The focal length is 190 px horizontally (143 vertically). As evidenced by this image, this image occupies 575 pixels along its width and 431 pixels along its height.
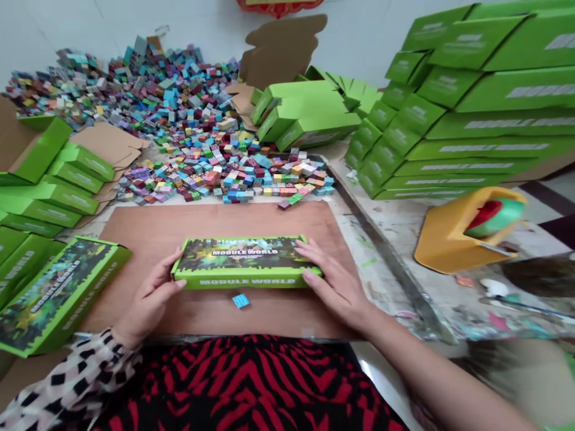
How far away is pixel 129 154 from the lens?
1.386 feet

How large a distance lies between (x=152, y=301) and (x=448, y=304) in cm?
45.6

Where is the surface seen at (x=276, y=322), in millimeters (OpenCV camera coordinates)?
(-21, 224, 303)

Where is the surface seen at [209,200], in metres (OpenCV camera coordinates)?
(-0.195, -0.050, 0.435)

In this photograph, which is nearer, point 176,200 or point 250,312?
point 250,312

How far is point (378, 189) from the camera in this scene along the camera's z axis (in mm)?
510

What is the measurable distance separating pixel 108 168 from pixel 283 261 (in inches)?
20.56

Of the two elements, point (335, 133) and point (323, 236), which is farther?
point (335, 133)

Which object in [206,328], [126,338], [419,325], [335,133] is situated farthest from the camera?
[335,133]

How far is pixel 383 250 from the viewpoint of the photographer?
417 millimetres

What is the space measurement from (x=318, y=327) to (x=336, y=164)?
1.698 feet

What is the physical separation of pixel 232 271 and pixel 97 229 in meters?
0.372

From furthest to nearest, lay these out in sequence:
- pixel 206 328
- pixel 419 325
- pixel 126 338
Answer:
pixel 419 325
pixel 206 328
pixel 126 338

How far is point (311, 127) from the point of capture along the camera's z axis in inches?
19.79

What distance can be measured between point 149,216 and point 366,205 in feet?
1.675

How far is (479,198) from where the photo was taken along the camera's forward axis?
457 millimetres

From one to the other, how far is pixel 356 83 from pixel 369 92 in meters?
0.072

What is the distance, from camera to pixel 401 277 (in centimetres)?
39.0

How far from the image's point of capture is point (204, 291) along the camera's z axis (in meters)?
0.295

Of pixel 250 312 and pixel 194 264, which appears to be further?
pixel 250 312

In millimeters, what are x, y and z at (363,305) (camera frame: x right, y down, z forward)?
(85, 146, 272)

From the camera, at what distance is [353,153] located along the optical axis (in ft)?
1.921

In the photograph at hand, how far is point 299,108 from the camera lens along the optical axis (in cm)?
48.8
